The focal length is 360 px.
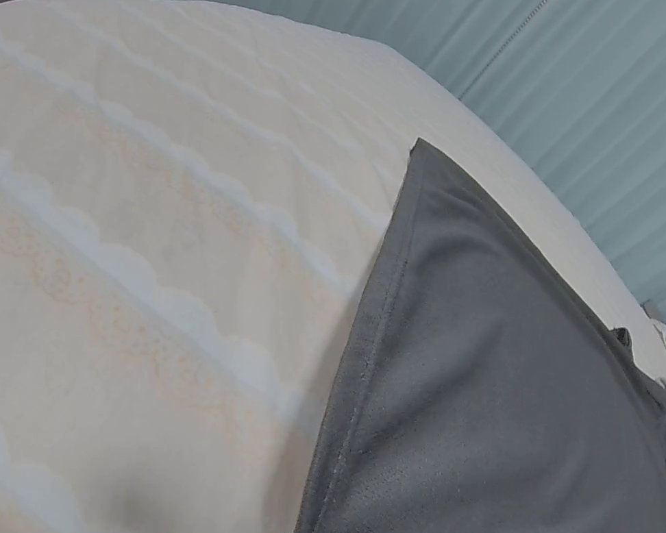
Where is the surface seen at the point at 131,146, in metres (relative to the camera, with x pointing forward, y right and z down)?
(0.168, -0.100, -0.067)

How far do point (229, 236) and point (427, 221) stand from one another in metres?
0.156

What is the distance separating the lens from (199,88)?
250 mm

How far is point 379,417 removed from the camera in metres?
0.127

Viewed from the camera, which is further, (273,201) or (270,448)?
(273,201)

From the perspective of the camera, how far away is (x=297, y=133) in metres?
0.274

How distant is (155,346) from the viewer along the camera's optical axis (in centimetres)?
10.8

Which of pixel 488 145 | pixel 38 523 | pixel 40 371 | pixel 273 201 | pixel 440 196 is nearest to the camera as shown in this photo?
pixel 38 523

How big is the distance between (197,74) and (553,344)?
0.362 meters

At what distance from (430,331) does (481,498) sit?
8.6 centimetres

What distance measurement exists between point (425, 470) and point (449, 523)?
0.025m

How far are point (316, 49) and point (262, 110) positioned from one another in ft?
1.155

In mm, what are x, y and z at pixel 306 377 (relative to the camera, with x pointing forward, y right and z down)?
(134, -10, 43)

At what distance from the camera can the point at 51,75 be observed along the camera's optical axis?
0.582 feet

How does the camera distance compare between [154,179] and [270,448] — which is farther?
[154,179]

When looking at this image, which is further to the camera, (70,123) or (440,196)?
(440,196)

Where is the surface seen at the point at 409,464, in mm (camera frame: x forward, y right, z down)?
(121, 31, 74)

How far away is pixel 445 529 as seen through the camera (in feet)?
0.363

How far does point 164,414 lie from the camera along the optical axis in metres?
0.096

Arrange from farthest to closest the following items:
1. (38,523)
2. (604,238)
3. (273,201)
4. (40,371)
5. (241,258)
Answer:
(604,238), (273,201), (241,258), (40,371), (38,523)

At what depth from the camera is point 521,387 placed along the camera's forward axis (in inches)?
8.06

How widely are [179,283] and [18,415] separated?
7.3 centimetres

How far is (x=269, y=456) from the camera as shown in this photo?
105 mm
